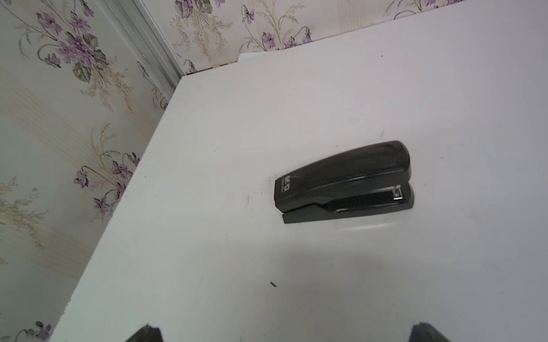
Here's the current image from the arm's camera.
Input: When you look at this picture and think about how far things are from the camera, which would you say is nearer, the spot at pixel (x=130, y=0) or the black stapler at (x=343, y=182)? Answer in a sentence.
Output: The black stapler at (x=343, y=182) is in front.
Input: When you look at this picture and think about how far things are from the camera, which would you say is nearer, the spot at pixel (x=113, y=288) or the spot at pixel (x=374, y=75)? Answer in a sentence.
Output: The spot at pixel (x=113, y=288) is in front.
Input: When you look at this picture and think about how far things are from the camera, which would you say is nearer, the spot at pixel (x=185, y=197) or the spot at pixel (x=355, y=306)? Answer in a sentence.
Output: The spot at pixel (x=355, y=306) is in front.
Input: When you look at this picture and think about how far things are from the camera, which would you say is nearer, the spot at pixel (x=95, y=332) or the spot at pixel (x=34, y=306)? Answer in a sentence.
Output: The spot at pixel (x=95, y=332) is in front.
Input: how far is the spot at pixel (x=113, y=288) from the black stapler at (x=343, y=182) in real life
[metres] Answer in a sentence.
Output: I get 0.233m.
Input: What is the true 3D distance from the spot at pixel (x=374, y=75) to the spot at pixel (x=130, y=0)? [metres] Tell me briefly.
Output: Best guess: 0.383m.
